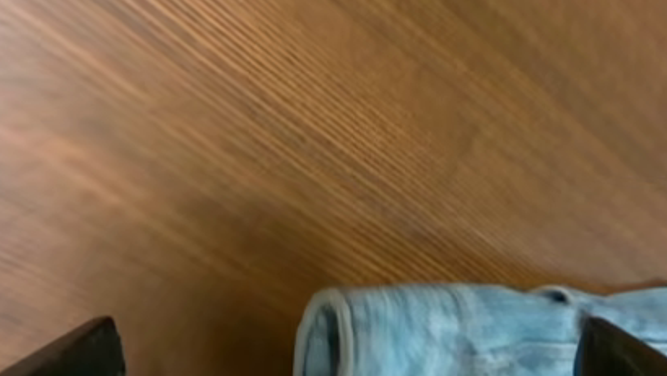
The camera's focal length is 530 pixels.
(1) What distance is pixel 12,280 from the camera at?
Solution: approximately 0.134 metres
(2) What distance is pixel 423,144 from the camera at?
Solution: approximately 0.189 metres
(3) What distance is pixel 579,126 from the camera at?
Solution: approximately 0.226 metres
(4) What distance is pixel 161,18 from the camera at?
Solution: approximately 0.149 metres
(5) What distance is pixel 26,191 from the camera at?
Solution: approximately 0.136 metres
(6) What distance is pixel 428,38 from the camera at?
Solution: approximately 0.190 metres
